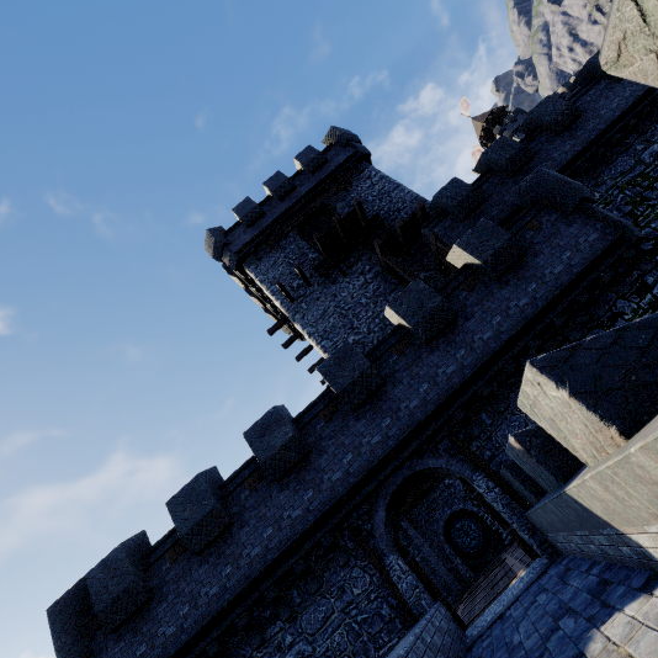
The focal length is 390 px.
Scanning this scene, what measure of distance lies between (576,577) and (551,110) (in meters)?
19.0

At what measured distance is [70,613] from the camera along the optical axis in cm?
1173

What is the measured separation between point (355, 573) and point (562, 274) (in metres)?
10.3

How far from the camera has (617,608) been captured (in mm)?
3863

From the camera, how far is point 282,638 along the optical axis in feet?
33.0

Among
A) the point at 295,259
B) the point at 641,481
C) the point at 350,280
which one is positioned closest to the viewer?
the point at 641,481

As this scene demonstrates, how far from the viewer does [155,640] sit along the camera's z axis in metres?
10.7

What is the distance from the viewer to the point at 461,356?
1138cm

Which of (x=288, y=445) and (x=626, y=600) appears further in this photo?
(x=288, y=445)

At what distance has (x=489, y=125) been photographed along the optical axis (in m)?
72.3

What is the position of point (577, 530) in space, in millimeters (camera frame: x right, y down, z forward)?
(3588, 2898, 5376)

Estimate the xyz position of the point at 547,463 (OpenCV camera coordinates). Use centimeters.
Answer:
(326, 200, 560)

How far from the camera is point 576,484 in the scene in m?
3.89

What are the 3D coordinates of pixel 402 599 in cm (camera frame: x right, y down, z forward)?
(183, 664, 939)

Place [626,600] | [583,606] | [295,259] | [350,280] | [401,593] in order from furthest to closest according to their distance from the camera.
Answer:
[295,259]
[350,280]
[401,593]
[583,606]
[626,600]

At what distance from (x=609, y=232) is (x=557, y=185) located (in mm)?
2199

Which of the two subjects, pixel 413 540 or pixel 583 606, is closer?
pixel 583 606

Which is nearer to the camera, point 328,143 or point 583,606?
point 583,606

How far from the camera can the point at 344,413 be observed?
11.8 metres

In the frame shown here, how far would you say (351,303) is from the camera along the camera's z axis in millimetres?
19778

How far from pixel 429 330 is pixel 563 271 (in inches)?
173

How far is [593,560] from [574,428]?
4.16m

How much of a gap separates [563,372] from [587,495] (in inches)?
60.0
